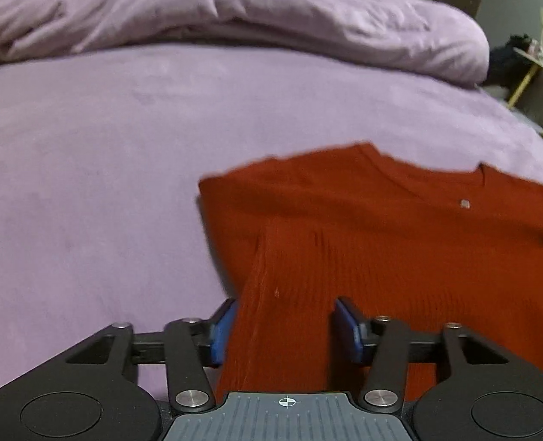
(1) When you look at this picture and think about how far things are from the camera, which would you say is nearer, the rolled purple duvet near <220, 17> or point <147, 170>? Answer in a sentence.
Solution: Between the rolled purple duvet near <220, 17> and point <147, 170>, the one that comes first in depth is point <147, 170>.
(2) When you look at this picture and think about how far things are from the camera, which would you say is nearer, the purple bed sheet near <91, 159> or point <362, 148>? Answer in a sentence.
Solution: Between the purple bed sheet near <91, 159> and point <362, 148>, the one that comes first in depth is the purple bed sheet near <91, 159>.
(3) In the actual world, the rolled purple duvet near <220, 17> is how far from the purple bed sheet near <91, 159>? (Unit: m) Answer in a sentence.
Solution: The rolled purple duvet near <220, 17> and the purple bed sheet near <91, 159> are 0.479 m apart.
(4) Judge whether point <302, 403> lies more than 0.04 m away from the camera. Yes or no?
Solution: Yes
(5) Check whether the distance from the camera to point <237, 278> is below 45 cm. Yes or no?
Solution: Yes
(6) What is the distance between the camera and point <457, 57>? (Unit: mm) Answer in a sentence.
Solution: Point <457, 57> appears at a camera distance of 636 mm.
